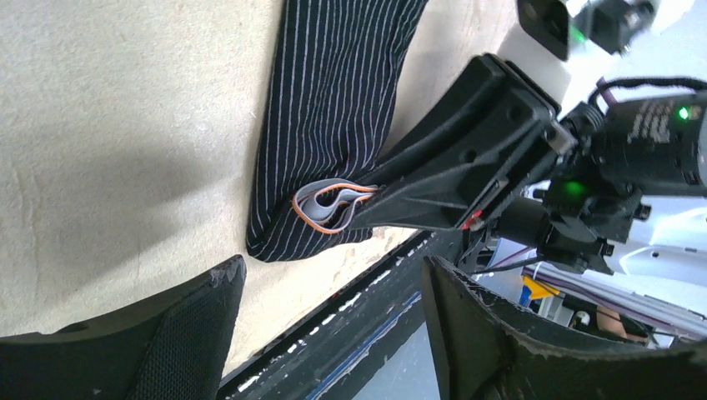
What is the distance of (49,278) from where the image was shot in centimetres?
12.7

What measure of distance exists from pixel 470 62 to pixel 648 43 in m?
0.530

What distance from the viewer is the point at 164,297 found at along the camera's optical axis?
95 mm

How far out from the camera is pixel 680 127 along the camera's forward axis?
0.199m

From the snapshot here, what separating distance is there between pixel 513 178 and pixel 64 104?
22.1 centimetres

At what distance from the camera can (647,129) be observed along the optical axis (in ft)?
0.697

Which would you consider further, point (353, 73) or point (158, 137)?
point (353, 73)

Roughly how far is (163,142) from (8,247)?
0.060 metres

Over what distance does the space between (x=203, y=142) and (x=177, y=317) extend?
0.296ft

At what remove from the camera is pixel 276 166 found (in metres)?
0.183

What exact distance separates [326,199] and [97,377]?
146 millimetres

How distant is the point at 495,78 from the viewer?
0.657 feet

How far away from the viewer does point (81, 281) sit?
0.135 meters

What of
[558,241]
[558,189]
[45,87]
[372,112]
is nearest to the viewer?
[45,87]

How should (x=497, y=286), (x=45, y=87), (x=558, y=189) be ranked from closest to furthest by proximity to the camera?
1. (x=45, y=87)
2. (x=558, y=189)
3. (x=497, y=286)

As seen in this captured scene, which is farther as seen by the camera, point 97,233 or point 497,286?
point 497,286

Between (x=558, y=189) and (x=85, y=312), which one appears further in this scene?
(x=558, y=189)

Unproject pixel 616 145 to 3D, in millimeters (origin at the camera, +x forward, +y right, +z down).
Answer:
(227, 165, -37)

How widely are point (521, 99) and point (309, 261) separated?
15.8 cm

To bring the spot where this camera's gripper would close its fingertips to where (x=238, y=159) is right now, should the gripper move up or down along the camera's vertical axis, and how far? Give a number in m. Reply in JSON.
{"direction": "up", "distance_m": 0.046}

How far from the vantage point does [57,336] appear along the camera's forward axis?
0.066 m

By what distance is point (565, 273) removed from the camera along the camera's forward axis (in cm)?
72.9

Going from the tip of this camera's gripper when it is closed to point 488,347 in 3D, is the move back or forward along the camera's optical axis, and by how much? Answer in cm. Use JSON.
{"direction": "back", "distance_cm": 6.4}

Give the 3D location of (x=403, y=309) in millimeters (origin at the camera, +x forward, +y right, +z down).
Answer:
(361, 45, 107)

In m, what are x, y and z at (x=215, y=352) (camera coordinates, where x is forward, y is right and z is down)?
(0.114, -0.046, 0.048)

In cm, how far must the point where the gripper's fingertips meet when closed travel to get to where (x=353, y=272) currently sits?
13.8

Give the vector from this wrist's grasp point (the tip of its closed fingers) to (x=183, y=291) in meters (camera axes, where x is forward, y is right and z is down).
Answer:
(-0.048, -0.042, 0.000)
